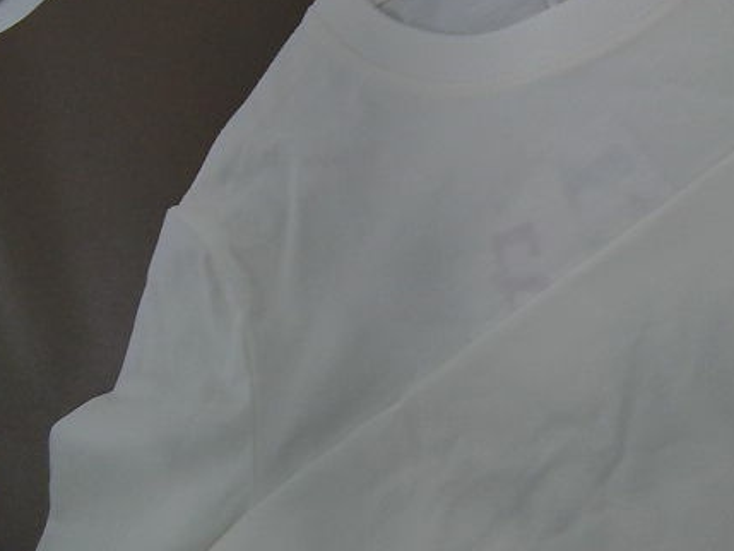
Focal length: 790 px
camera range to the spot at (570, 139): 11.3 inches.
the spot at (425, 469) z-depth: 11.4 inches.
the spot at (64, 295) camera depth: 16.2 inches.
